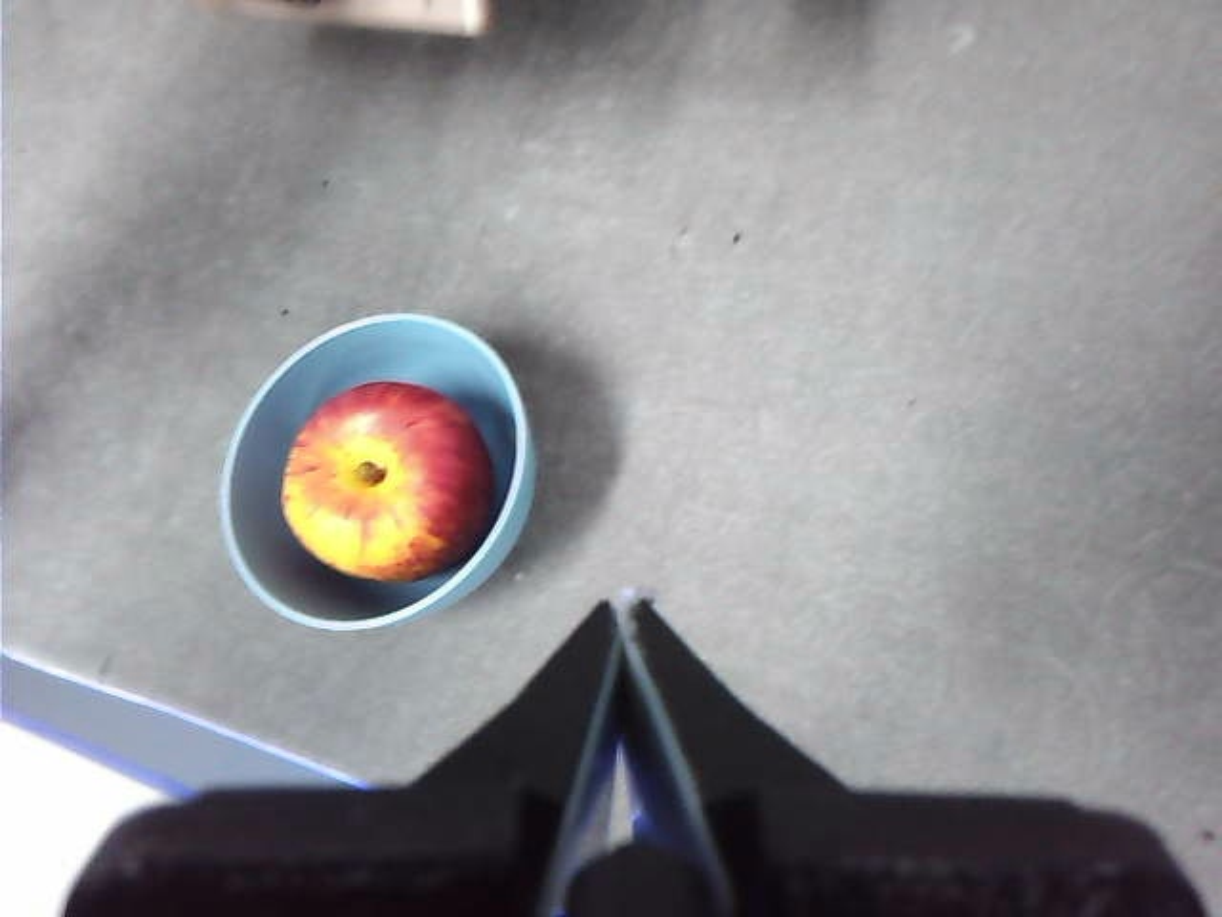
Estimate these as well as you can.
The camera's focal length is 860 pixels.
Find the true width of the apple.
roughly 7.5 cm
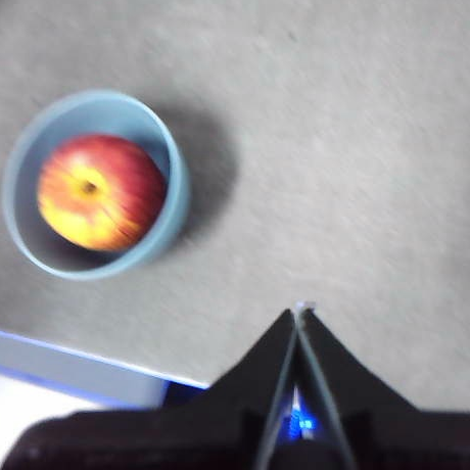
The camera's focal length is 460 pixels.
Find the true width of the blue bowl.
roughly 12.2 cm
